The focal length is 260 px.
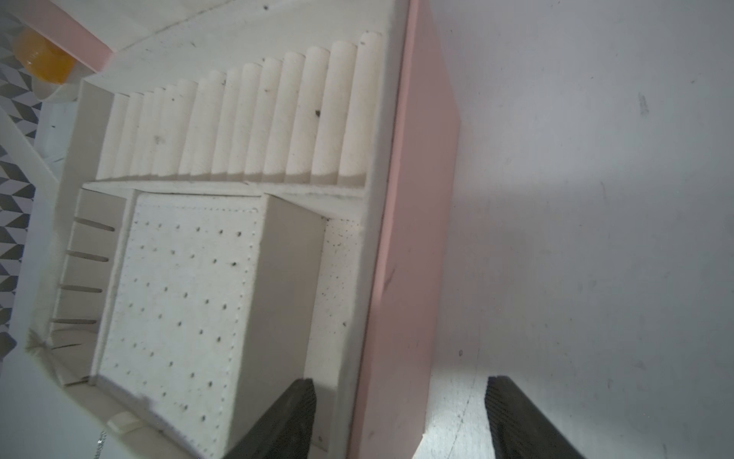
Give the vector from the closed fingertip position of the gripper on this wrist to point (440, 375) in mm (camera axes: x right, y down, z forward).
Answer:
(29, 21, 48)

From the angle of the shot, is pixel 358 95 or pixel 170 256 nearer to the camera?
pixel 358 95

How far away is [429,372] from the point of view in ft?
0.462

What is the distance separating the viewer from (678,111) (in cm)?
11.8

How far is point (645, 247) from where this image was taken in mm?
116

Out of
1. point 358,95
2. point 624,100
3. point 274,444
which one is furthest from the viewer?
point 624,100

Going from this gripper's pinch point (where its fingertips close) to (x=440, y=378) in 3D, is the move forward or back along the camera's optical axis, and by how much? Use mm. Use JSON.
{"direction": "forward", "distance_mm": 48}

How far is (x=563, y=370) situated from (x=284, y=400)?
12.5 centimetres

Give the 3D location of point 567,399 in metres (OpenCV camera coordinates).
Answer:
(0.088, 0.071, 0.119)

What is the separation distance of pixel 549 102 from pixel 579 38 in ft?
0.116

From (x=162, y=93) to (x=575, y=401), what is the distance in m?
0.250

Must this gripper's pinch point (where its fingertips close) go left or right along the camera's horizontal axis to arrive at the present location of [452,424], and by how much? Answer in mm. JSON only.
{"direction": "right", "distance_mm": 34}

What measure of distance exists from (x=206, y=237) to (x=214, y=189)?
0.061 feet

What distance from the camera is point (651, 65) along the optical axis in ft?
0.409

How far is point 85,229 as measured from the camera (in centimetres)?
15.2

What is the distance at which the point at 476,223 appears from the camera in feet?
0.478

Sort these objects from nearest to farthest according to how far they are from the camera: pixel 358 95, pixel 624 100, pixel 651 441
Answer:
1. pixel 358 95
2. pixel 651 441
3. pixel 624 100

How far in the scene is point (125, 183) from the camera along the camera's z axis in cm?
12.8

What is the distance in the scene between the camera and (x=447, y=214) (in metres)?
0.150

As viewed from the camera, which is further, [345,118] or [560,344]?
[560,344]

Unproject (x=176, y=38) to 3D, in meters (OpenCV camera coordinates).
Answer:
(-0.098, -0.088, 0.123)

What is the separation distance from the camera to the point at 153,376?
0.358ft

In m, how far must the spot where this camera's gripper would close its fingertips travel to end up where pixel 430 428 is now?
0.071

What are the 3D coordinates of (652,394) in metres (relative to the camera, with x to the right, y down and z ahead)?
(0.117, 0.063, 0.109)

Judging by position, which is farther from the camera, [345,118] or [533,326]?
[533,326]

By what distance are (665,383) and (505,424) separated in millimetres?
90

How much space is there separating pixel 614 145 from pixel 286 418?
176 millimetres
